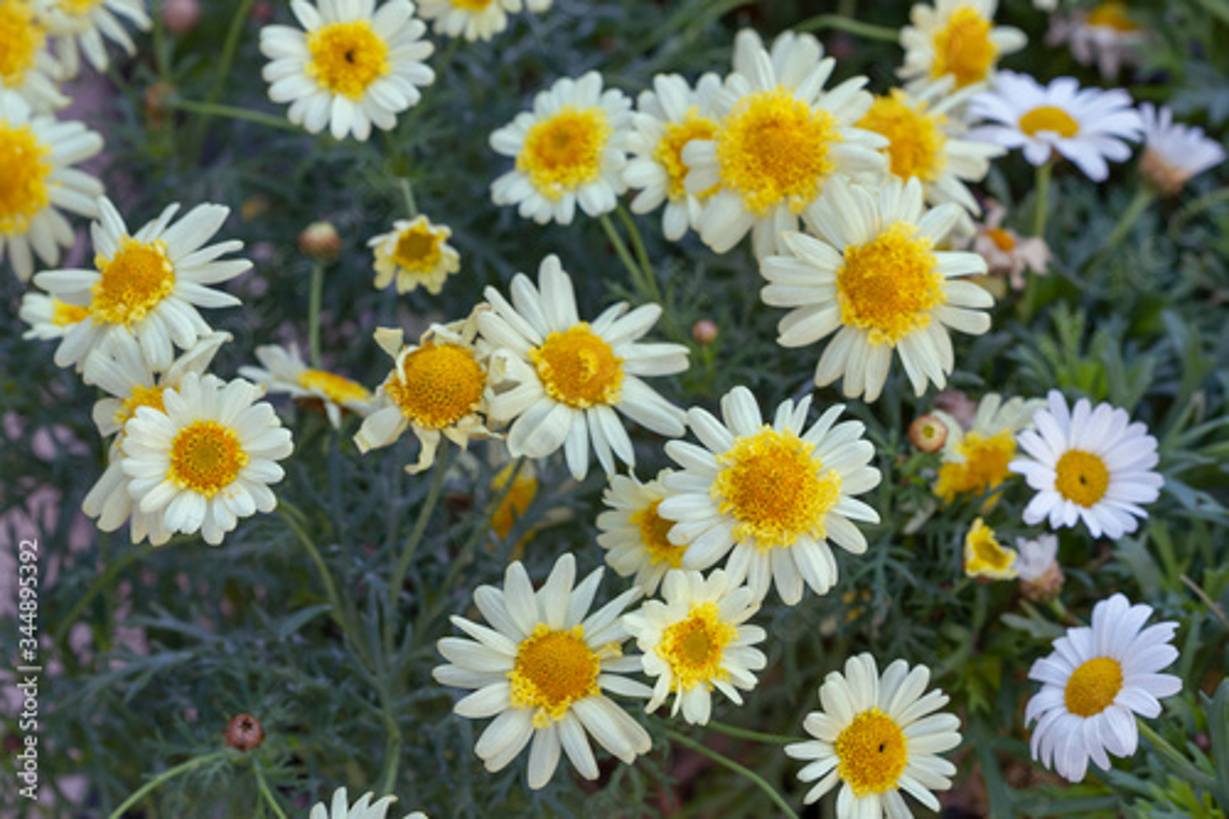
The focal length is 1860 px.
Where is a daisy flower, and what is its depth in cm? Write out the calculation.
Position in the image: (546, 672)
Edge pixels: (505, 574), (593, 778)
Apparent size = √((593 − 505)² + (778 − 574)²) = 222 px
Physical size ≈ 3.9 cm
Depth = focal length × physical size ÷ apparent size = 1860 × 3.9 ÷ 222 = 32.7 cm
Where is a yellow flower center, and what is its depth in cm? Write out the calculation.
Position in the image: (775, 151)
Edge pixels: (743, 205), (802, 102)
Apparent size = √((802 − 743)² + (205 − 102)²) = 119 px
Physical size ≈ 2.2 cm
Depth = focal length × physical size ÷ apparent size = 1860 × 2.2 ÷ 119 = 34.4 cm
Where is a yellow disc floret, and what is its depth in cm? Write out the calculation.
Position in the image: (775, 488)
Edge pixels: (718, 456), (824, 517)
Apparent size = √((824 − 718)² + (517 − 456)²) = 122 px
Physical size ≈ 2.1 cm
Depth = focal length × physical size ÷ apparent size = 1860 × 2.1 ÷ 122 = 32.0 cm
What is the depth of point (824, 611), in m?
0.375
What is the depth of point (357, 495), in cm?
38.2
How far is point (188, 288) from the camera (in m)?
0.339
